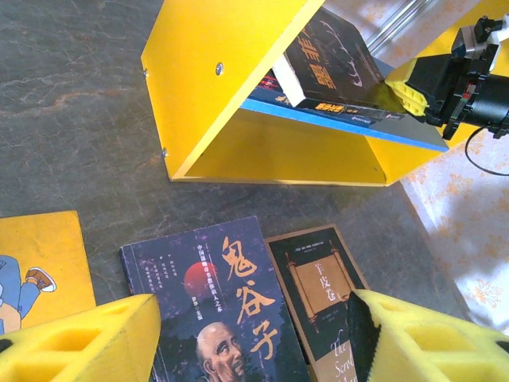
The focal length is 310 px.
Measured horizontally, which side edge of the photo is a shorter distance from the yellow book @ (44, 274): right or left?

left

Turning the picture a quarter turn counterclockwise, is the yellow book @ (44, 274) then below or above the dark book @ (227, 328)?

below

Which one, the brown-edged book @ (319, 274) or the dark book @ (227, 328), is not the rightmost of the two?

the dark book

